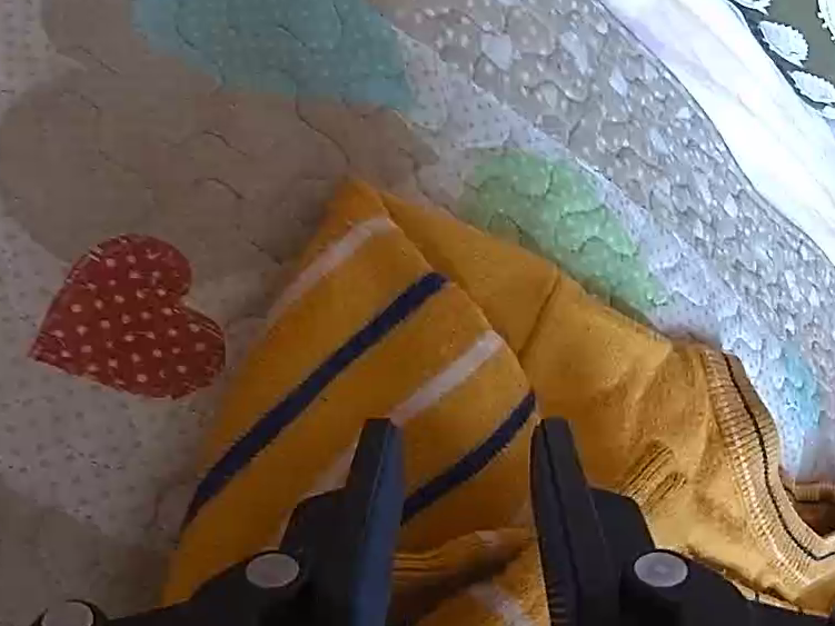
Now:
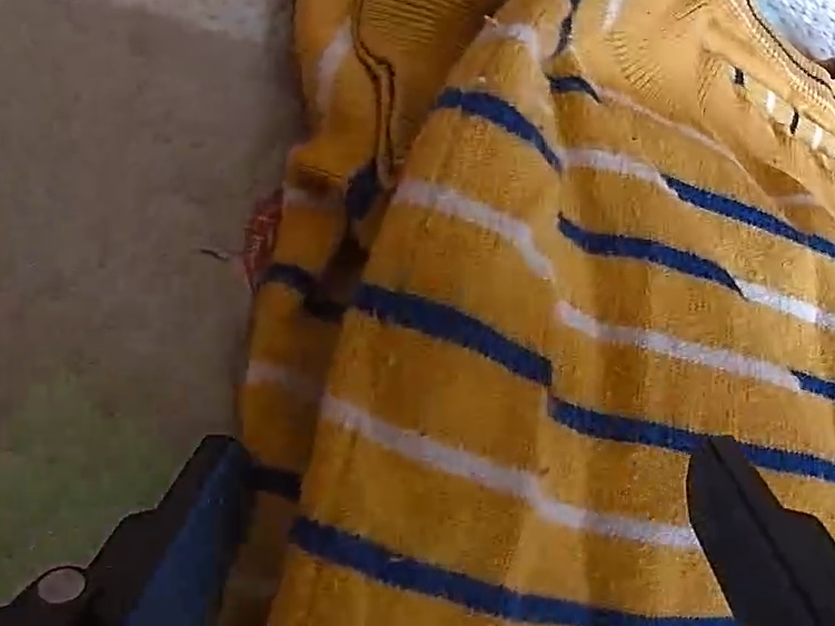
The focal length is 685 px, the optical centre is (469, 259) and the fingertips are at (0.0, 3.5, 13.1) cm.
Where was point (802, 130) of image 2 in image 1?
[759, 594]
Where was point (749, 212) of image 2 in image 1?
out of view
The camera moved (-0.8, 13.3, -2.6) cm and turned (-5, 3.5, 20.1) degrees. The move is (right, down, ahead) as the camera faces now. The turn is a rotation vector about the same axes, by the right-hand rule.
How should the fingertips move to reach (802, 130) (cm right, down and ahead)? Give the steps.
Same point in image 1: (759, 594)
Lens distortion: too large to triangulate
Depth by eye ~ 26.5 cm
Right of the camera ~ 14.2 cm
Down from the camera ~ -5.5 cm
Offset = (right, down, depth) - fingertips = (14.2, -5.5, 26.5) - (0.0, 3.5, 13.1) = (14.2, -9.0, 13.4) cm
Would the fingertips close on that exact spot? no
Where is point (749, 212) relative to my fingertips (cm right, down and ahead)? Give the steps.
Same point in image 1: out of view, so can't triangulate
Depth by eye ~ 18.7 cm
Right of the camera ~ 8.1 cm
Down from the camera ~ -1.3 cm
Offset = (right, down, depth) - fingertips = (8.1, -1.3, 18.7) - (0.0, 3.5, 13.1) = (8.1, -4.8, 5.6) cm
Would the fingertips close on that exact spot? no
